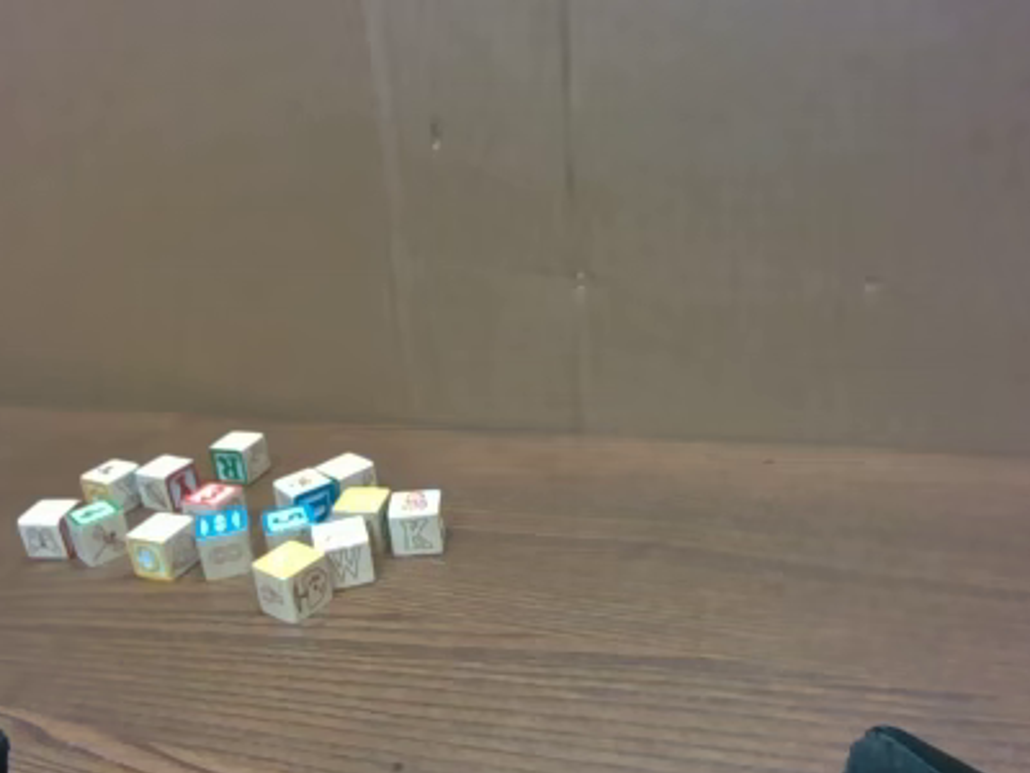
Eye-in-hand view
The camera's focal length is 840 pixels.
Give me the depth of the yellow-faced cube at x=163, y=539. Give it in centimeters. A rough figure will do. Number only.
50

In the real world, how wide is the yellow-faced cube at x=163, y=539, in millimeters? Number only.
40

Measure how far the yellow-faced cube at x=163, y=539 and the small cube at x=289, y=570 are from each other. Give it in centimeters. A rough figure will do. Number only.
10

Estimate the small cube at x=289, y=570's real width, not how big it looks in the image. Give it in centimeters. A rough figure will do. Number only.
4

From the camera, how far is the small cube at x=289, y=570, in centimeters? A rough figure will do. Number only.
45

